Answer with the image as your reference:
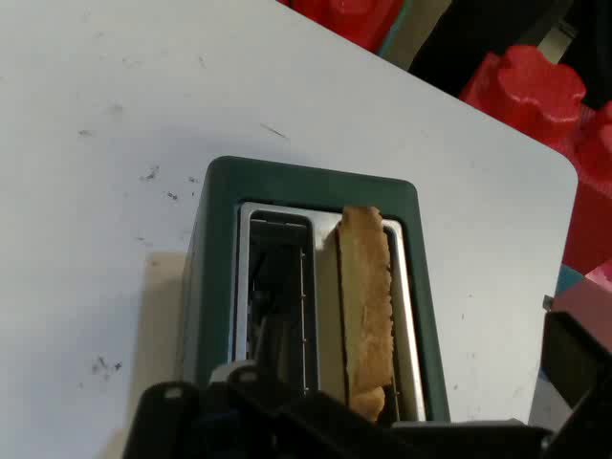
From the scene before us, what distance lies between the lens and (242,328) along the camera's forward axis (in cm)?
27.7

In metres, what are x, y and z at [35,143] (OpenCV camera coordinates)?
(-0.223, -0.070, 0.481)

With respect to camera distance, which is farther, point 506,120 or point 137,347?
point 506,120

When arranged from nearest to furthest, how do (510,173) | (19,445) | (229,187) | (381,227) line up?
(381,227) < (229,187) < (19,445) < (510,173)

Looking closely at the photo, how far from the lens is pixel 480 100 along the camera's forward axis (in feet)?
2.618

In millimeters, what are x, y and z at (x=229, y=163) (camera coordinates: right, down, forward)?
(-43, -37, 325)

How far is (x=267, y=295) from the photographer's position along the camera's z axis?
0.379 meters

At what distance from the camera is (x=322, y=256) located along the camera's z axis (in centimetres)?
30.8

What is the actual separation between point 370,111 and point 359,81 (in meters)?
0.041

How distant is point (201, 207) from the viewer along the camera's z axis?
0.337m

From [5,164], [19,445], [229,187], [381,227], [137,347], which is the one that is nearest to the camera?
[381,227]

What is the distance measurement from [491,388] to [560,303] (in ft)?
1.812

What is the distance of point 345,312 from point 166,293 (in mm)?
208

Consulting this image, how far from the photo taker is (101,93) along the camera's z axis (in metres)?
0.524

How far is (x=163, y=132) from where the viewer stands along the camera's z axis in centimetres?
52.0

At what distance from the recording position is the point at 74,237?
44.9 cm

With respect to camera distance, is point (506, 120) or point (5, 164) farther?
point (506, 120)

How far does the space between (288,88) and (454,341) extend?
295mm

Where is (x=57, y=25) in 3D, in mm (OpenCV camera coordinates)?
(-234, -192, 550)

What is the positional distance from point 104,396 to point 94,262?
0.337 ft

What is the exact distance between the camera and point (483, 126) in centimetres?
63.4

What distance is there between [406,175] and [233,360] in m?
0.349

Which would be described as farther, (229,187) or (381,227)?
(229,187)
